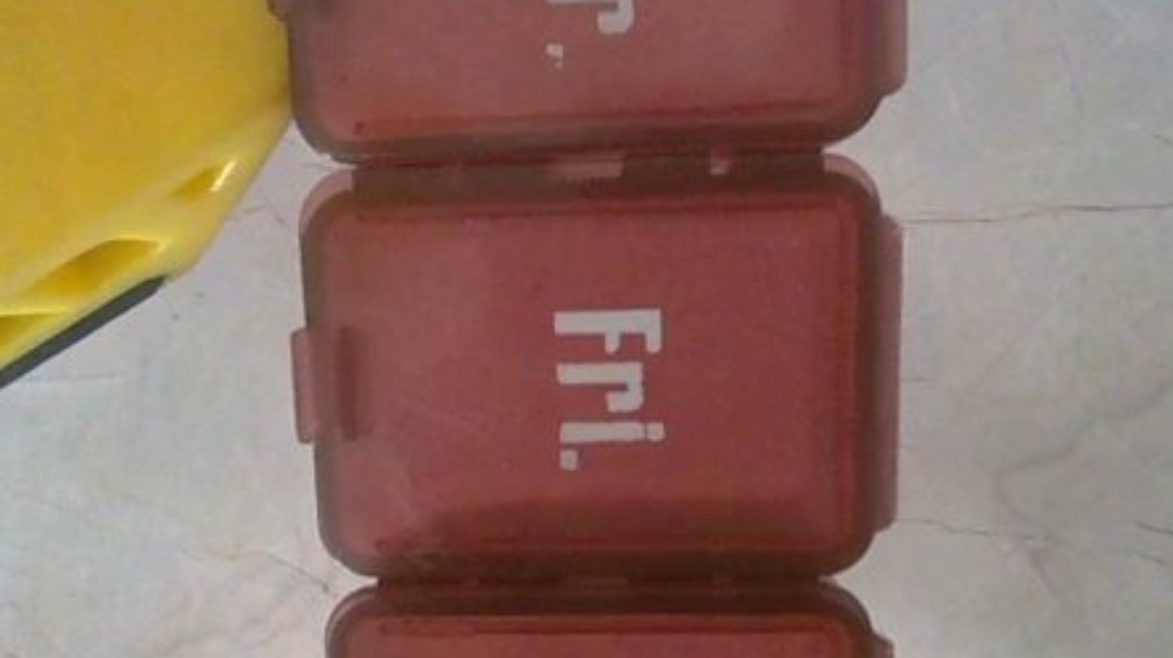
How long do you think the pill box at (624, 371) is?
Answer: around 0.042 m
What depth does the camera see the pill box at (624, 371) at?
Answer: around 0.070 m
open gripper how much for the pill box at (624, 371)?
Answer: around 0.028 m
